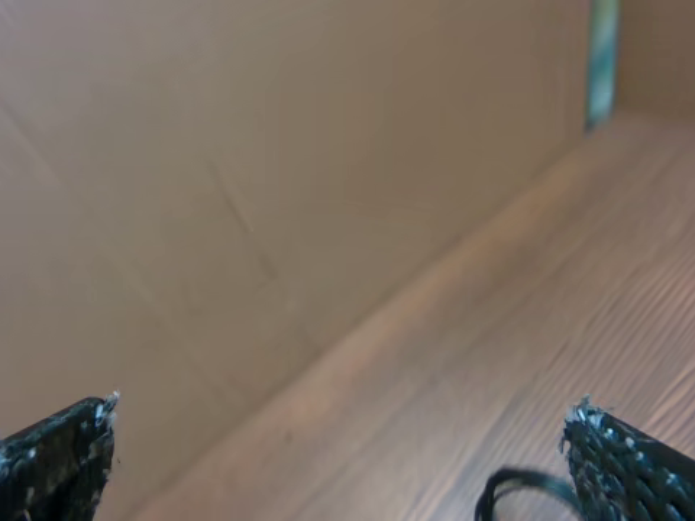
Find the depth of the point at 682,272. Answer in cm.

63 centimeters

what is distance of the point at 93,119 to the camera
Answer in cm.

43 centimeters

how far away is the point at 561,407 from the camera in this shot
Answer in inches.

22 inches

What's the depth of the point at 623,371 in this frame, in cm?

56 centimeters

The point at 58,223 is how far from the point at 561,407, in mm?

584 millimeters

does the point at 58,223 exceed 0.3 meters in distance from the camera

yes

